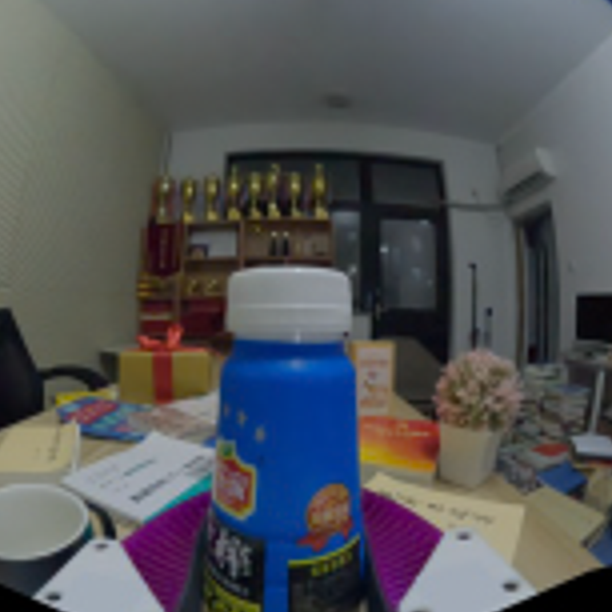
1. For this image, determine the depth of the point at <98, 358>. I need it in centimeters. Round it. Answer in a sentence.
The camera is separated from the point at <98, 358> by 243 cm.
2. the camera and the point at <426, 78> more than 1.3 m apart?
yes
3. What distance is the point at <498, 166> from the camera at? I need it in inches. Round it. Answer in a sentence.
The distance from the camera to the point at <498, 166> is 140 in.
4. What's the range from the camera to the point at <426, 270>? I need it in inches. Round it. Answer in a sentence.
The distance between the lens and the point at <426, 270> is 142 in.
